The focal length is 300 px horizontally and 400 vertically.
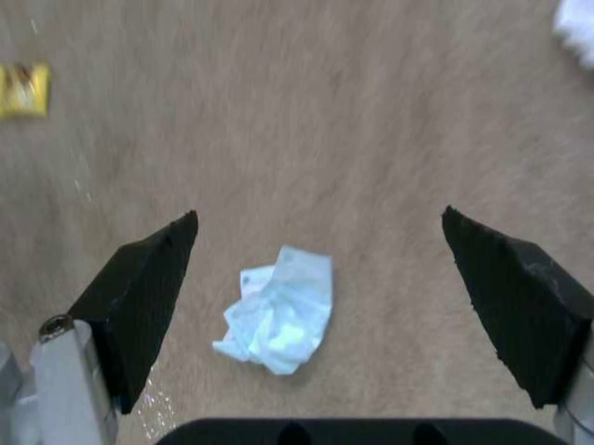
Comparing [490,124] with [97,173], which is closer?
[490,124]

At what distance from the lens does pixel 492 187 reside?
11.43 inches

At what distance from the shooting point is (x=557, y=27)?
292 mm

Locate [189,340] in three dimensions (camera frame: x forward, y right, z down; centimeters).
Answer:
(33.5, -12.1, 9.7)

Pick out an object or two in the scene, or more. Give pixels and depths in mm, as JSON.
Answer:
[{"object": "mask", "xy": [282, 311], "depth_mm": 298}]

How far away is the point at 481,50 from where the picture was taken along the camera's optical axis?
1.005 feet

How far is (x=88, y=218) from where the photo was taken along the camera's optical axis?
0.38 metres

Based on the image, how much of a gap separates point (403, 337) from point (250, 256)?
0.550 feet

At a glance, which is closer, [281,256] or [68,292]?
[281,256]

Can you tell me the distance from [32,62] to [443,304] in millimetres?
582

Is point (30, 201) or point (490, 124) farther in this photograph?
point (30, 201)

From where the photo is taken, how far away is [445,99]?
308mm

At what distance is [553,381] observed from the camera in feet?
0.24

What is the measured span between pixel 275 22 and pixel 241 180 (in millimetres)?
148

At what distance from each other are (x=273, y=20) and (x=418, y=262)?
0.26m

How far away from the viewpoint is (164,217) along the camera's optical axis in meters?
0.36

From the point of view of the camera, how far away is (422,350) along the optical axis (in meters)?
0.29

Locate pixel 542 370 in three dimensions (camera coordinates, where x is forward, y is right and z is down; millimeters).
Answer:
(77, 62, 28)
